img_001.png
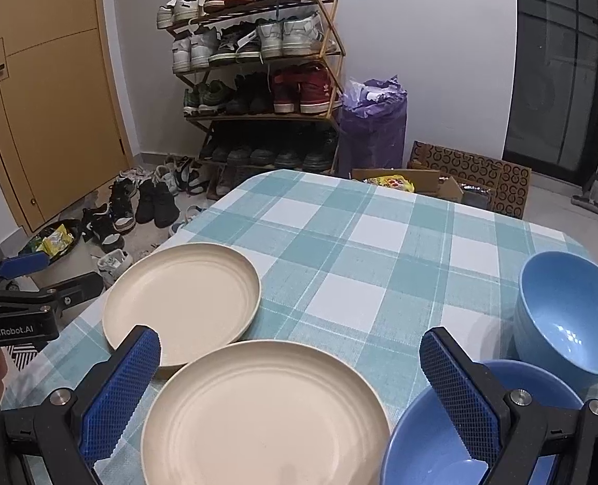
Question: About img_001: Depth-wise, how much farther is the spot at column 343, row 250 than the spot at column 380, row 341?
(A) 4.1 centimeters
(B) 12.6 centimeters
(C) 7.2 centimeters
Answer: B

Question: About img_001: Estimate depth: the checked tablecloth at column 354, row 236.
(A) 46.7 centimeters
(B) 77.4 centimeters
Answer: A

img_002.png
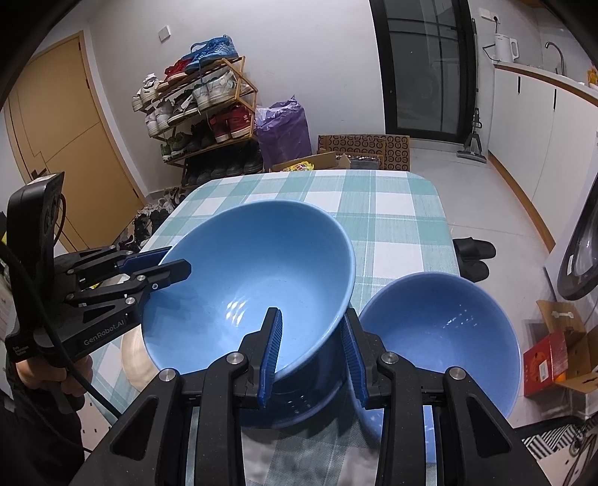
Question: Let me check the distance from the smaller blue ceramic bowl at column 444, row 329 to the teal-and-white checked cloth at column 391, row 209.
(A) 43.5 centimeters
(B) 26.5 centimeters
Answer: B

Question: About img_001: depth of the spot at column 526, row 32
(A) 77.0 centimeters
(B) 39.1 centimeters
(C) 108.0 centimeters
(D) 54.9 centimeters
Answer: C

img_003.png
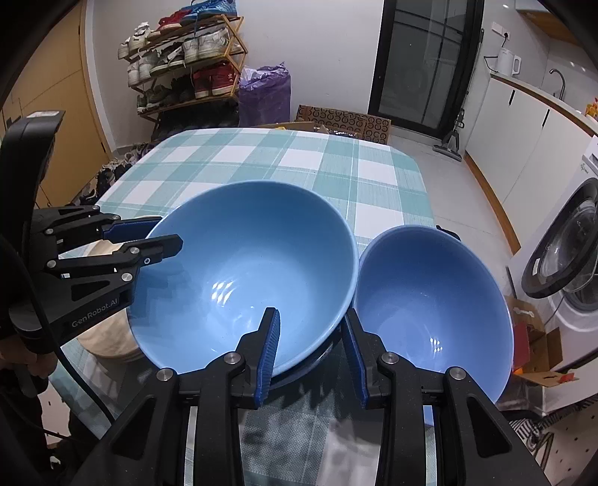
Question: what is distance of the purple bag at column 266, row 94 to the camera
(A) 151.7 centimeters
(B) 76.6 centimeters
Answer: B

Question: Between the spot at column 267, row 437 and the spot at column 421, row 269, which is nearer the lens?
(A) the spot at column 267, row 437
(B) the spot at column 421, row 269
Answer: A

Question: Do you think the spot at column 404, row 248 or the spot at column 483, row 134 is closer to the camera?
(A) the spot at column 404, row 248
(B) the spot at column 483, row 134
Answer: A

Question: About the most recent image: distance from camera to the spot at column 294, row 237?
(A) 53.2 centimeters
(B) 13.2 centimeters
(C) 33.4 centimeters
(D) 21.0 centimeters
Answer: D

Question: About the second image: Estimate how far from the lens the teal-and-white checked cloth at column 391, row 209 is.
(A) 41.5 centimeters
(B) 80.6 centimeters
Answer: A

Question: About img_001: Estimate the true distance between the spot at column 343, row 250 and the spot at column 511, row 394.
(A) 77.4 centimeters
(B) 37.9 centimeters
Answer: B

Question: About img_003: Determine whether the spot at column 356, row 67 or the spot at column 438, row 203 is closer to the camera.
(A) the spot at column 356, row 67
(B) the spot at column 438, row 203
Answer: A

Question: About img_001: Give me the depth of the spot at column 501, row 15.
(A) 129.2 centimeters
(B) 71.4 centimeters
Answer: B

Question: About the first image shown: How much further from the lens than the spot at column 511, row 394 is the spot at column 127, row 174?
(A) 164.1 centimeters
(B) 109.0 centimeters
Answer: A

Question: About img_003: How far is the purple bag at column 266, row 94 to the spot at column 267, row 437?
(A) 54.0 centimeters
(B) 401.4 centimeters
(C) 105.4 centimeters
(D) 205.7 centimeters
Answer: C

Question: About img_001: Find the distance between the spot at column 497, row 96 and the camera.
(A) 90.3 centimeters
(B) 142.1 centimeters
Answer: A

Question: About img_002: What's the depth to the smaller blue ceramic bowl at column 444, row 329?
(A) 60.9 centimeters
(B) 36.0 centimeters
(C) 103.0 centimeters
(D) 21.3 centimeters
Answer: D

